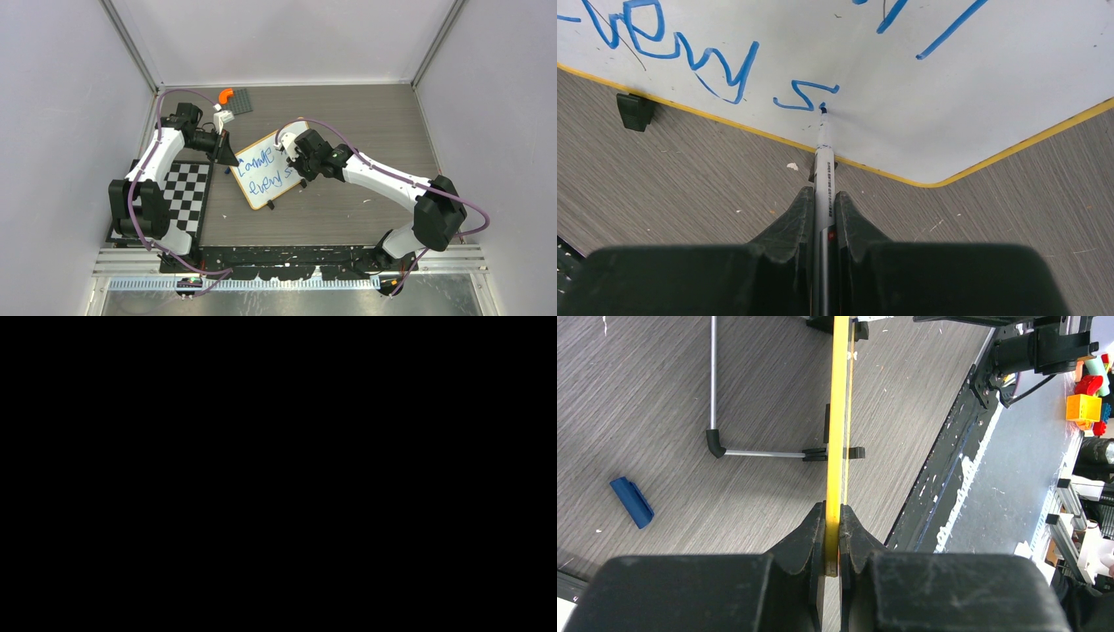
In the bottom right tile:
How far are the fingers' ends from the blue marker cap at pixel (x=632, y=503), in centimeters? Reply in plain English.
Roughly 16.9 centimeters.

